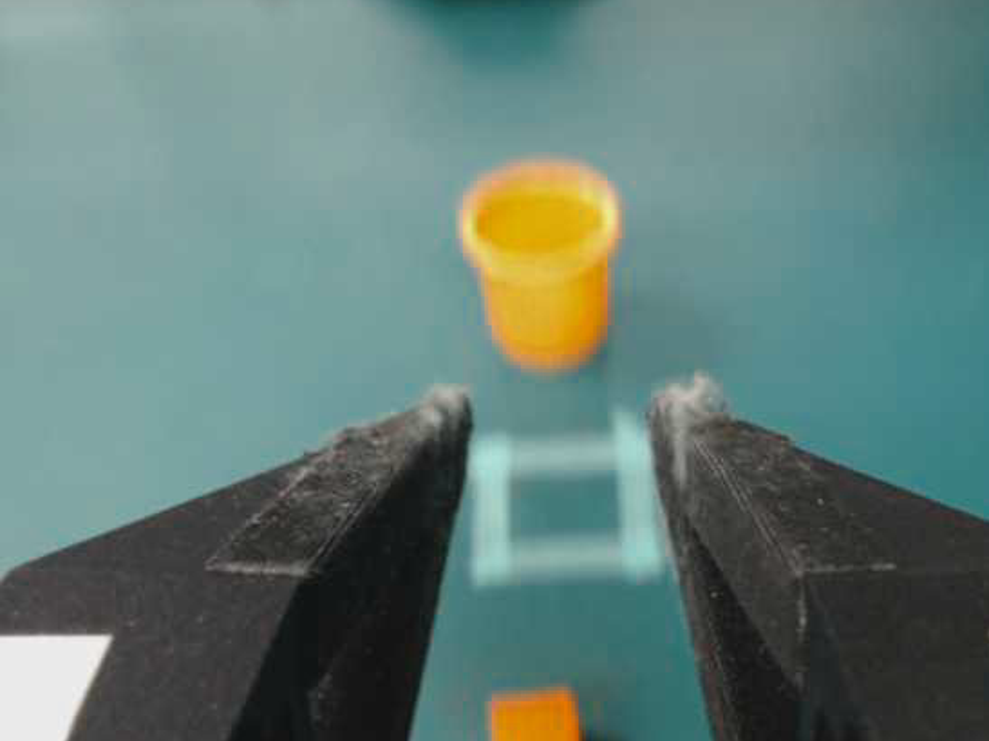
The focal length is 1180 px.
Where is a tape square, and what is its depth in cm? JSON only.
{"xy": [563, 508], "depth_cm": 43.7}
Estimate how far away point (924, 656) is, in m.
0.078
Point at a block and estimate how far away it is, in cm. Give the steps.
Position in the image: (534, 727)
Endpoints: (490, 727), (581, 727)
Size in pixels = 581 - 490 = 91 px
Actual size ≈ 2.6 cm
Depth = focal length × actual size / size in pixels = 1180 × 2.6 / 91 = 33.7 cm
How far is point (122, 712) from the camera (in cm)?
7.6
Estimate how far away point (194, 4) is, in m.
0.721
